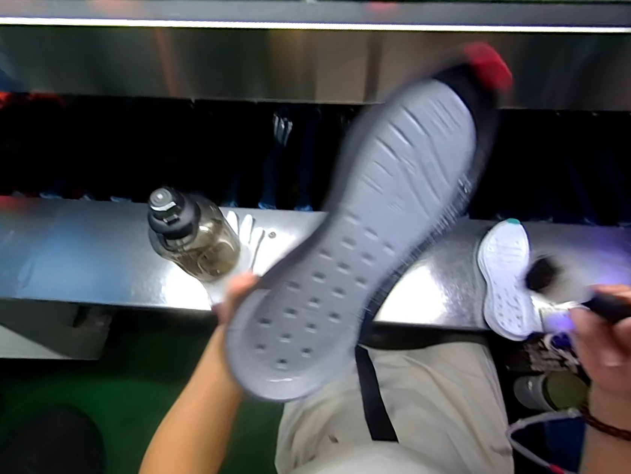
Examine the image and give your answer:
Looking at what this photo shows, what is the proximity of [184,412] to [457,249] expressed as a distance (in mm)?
569

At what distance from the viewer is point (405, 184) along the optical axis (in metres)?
0.276

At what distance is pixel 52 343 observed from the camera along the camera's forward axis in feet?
2.914

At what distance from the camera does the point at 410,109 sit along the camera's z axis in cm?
25.5

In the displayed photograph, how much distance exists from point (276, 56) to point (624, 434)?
80.6 centimetres

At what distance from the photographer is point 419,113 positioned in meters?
0.257

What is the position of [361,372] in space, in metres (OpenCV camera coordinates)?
(0.084, 0.249, 0.549)

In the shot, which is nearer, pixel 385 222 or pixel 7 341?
pixel 385 222

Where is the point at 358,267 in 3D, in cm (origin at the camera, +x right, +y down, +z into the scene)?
(3.8, 2.7, 26.6)

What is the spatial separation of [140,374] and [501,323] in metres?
1.257

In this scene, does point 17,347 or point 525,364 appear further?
point 17,347

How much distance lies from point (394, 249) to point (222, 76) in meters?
0.676

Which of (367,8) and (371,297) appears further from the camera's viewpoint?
(367,8)

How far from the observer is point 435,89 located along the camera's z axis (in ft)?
0.832

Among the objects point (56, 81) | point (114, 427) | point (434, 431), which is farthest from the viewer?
point (56, 81)

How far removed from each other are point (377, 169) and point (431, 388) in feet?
1.501

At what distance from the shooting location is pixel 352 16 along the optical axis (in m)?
0.324

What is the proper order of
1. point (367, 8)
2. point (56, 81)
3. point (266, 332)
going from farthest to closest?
point (56, 81) > point (367, 8) > point (266, 332)

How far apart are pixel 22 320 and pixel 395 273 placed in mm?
1032

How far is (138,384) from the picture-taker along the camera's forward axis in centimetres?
116.1

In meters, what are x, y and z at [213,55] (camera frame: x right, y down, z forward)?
(-0.241, -0.430, 0.704)

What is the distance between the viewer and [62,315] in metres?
0.919

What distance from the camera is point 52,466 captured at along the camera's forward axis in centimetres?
110.4
